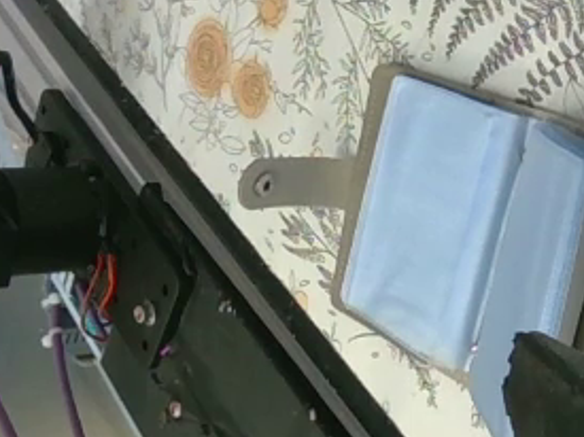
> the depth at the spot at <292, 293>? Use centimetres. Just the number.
41.9
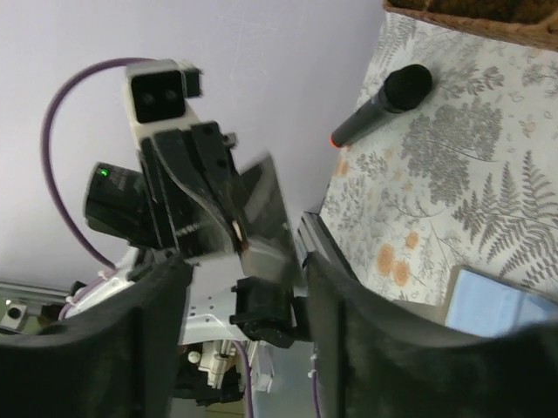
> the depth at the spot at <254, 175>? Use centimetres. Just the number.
20.0
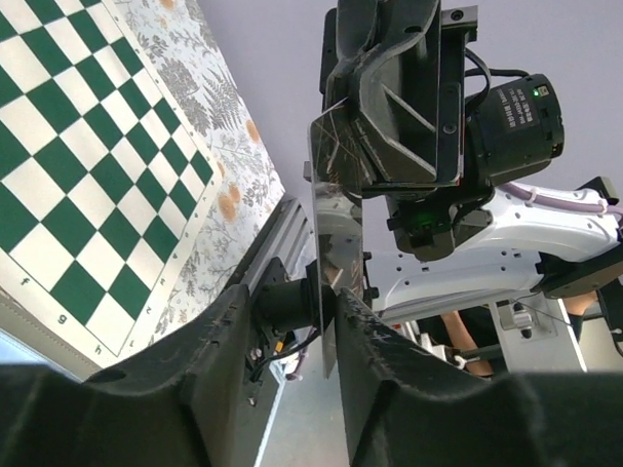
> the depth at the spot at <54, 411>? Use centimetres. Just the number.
3.8
